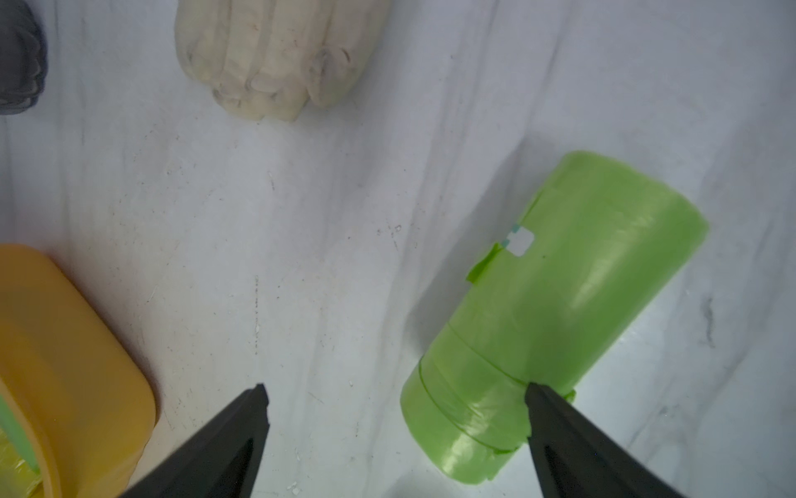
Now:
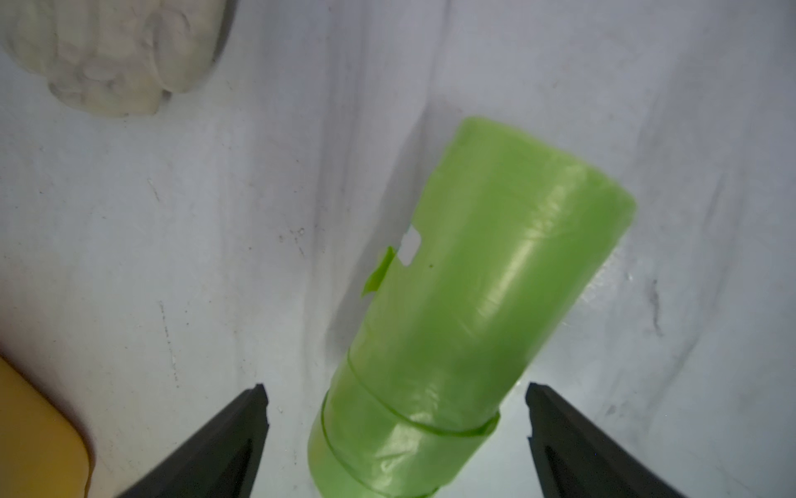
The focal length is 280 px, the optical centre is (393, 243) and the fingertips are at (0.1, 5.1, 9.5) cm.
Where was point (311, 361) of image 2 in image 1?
[388, 341]
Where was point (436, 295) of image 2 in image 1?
[545, 279]
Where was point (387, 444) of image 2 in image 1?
[488, 396]
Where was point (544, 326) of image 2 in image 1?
[626, 316]
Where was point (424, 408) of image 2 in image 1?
[523, 369]
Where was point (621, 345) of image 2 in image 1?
[676, 352]
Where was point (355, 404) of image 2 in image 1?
[460, 360]
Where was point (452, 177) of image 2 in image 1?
[564, 192]
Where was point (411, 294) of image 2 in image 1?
[522, 277]
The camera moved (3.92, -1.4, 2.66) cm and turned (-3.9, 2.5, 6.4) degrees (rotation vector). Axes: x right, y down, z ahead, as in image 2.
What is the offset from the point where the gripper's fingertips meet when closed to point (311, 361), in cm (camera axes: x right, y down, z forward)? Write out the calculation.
In image 1: (388, 341)
Lens distortion: small
Without the rotation = (388, 341) rotated by (3.9, -2.5, -6.4) degrees = (386, 321)
Shift in x = 386 - 311 = 75 px
Pixels from centre = 386 - 393 = -7 px
Depth = (focal length · move right - pixels from centre · move ahead) / shift = (280 · 3.92 - (-7) · 2.66) / 75 = (1097.6 - (-18.62)) / 75 = 1116.22 / 75 = 14.9 cm
Right of the camera ≈ -4.3 cm
Down from the camera ≈ 5.9 cm
Offset = (right, down, depth) - fingertips = (-4.3, 5.9, 14.9) - (0.1, 5.1, 9.5) = (-4.4, 0.8, 5.4) cm
Between the fingers? no
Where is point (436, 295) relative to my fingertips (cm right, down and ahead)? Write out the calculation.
In image 1: (545, 279)
Lens distortion: small
Without the rotation = (545, 279) rotated by (3.9, -2.5, -6.4) degrees = (531, 243)
Shift in x = 531 - 436 = 95 px
Pixels from centre = 531 - 393 = 138 px
Depth = (focal length · move right - pixels from centre · move ahead) / shift = (280 · 3.92 - 138 · 2.66) / 95 = (1097.6 - 367.08) / 95 = 730.52 / 95 = 7.7 cm
Right of the camera = (x - centre x) · depth / focal length = (436 - 393) · 7.7 / 280 = 1.2 cm
Down from the camera = (y - centre y) · depth / focal length = (295 - 243) · 7.7 / 280 = 1.4 cm
Offset = (right, down, depth) - fingertips = (1.2, 1.4, 7.7) - (0.1, 5.1, 9.5) = (1.1, -3.7, -1.8) cm
Between the fingers? no
